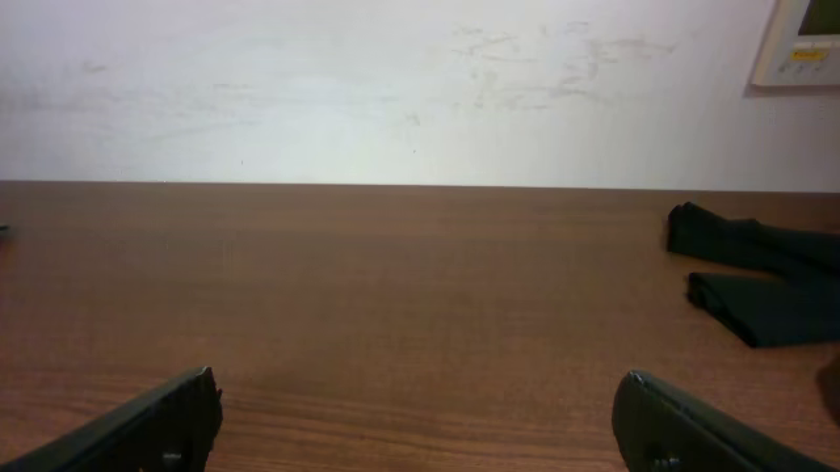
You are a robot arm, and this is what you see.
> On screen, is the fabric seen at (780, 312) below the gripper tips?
No.
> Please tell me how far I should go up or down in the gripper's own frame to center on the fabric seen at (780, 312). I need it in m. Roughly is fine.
0.14 meters down.
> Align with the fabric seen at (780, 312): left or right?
Right.
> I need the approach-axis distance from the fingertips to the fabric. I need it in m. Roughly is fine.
0.23 meters.
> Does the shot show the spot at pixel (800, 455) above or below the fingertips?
Below.
